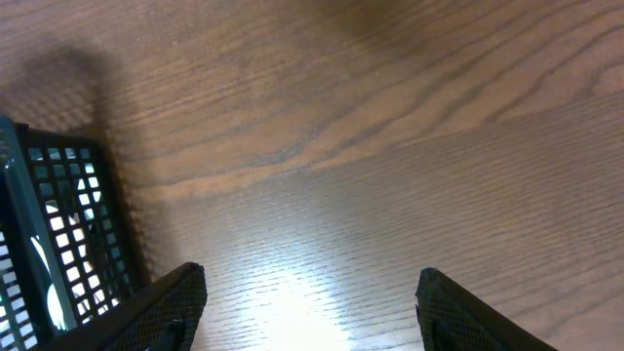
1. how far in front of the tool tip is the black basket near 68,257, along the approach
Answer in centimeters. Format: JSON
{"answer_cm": 10.3}
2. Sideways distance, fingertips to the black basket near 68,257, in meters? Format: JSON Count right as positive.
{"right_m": -0.170}
